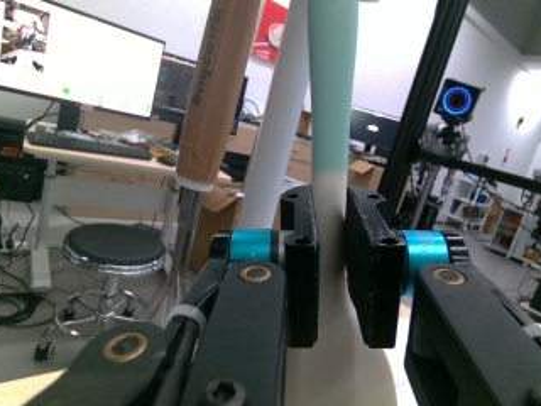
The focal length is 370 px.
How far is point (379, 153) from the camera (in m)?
3.660
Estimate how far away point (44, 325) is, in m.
1.369
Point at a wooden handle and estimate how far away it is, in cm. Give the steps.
Position in the image: (227, 36)
Opposite edges: (191, 86), (237, 97)
Apparent size = √((237 − 191)² + (97 − 86)²) = 47 px
Real size ≈ 1.9 cm
Depth = focal length × real size ÷ apparent size = 370 × 1.9 ÷ 47 = 15.0 cm
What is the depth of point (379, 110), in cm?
392.8
